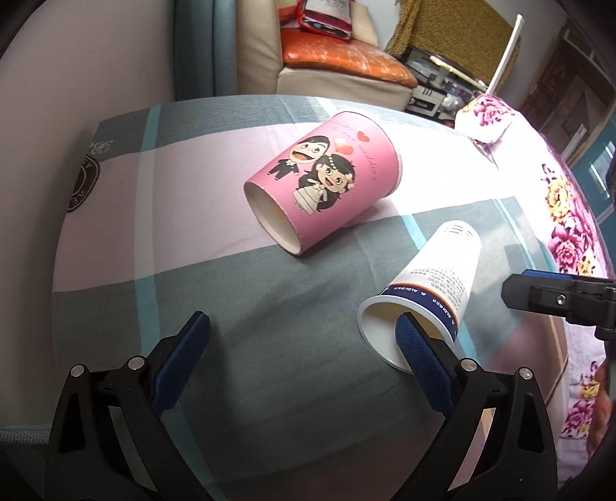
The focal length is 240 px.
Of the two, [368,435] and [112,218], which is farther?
[112,218]

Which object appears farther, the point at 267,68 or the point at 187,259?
the point at 267,68

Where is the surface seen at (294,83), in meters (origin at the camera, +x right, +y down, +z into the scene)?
(-0.026, -0.626, 0.724)

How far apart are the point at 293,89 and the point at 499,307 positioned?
0.914 meters

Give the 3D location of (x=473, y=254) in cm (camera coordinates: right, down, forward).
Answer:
(12.0, 0.2, 13.3)

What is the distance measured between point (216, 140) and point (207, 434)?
229 mm

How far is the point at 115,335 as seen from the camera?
0.105 m

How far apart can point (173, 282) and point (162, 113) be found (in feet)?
0.693

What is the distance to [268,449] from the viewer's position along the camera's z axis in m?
0.097

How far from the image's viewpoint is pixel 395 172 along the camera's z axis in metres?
0.135

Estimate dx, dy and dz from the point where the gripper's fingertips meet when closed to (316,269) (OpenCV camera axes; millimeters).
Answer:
(10, -23, 23)

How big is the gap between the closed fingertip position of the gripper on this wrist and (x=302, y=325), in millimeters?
10

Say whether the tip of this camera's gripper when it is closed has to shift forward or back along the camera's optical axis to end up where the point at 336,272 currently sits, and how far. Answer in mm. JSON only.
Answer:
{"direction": "forward", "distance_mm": 24}

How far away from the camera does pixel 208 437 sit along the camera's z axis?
0.306ft

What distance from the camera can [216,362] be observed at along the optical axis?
116 millimetres

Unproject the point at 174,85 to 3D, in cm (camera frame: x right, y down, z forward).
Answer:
(-46.1, -60.1, 61.1)

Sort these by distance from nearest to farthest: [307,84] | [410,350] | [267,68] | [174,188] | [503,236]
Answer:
[410,350]
[174,188]
[503,236]
[267,68]
[307,84]

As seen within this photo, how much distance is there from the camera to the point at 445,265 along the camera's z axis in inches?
4.63

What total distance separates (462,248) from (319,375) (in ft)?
0.398

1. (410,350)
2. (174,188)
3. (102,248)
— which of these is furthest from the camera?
(174,188)

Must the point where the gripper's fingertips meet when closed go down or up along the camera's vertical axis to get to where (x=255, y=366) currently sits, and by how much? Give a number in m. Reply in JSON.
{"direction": "down", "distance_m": 0.029}

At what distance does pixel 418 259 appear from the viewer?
133mm

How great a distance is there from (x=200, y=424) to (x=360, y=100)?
1.095 metres

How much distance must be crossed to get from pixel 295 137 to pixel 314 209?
0.435ft

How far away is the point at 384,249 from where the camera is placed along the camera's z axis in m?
0.170

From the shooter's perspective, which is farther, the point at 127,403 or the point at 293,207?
the point at 293,207

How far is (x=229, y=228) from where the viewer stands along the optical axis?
0.511 ft
